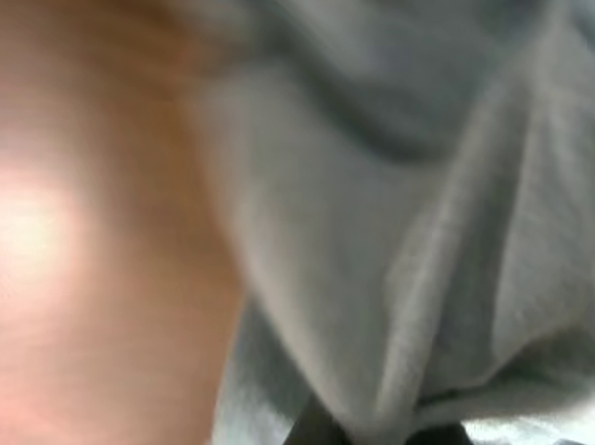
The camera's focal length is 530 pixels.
### What horizontal-and-vertical displacement aligns the gripper with the grey garment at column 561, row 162? I need it in centimetres.
5.1 cm to the right and 1.6 cm up.

### By how much should the gripper move forward to bring its tips level with the grey garment? I need it in centimetres.
Roughly 6.3 cm.

